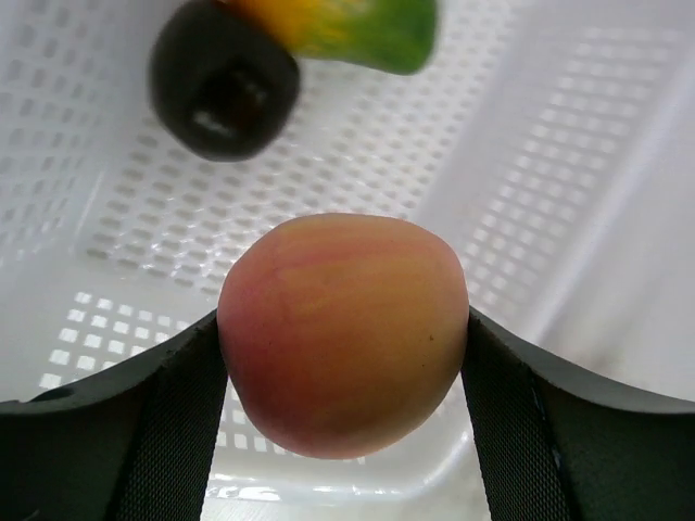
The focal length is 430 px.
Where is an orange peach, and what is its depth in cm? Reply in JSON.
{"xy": [343, 309], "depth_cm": 10.5}
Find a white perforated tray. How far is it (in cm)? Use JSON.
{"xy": [517, 147], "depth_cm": 26.1}
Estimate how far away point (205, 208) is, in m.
0.236
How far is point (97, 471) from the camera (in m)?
0.068
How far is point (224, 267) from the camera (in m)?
0.254
